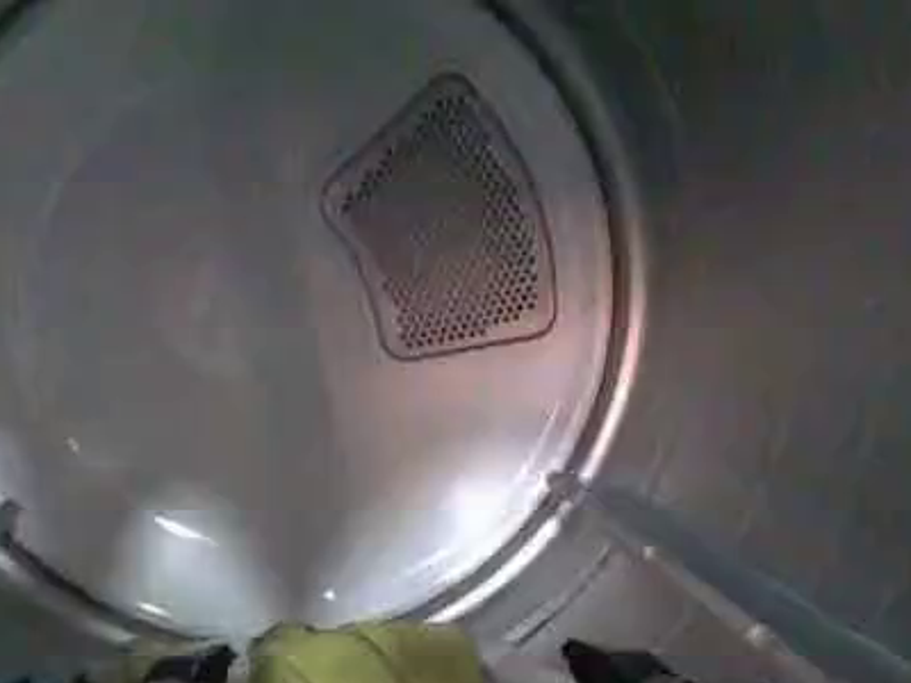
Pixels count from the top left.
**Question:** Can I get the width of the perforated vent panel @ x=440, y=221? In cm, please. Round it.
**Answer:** 16 cm

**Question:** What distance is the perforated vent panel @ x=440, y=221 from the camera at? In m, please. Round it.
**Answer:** 0.64 m

